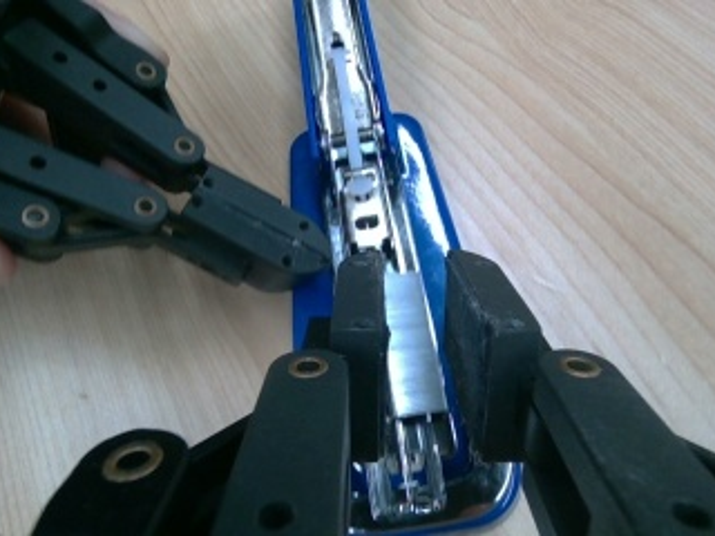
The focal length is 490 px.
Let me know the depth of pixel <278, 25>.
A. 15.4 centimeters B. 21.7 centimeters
B

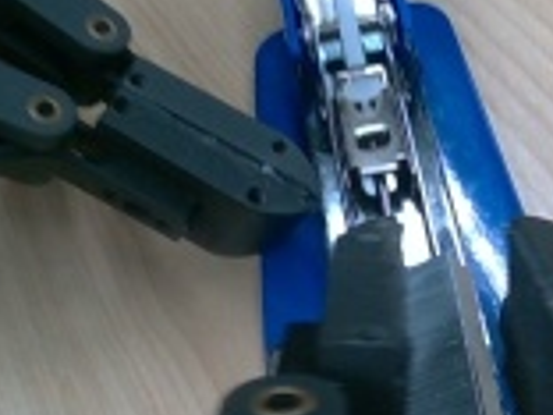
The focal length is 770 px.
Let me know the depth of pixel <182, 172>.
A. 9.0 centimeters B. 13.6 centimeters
B

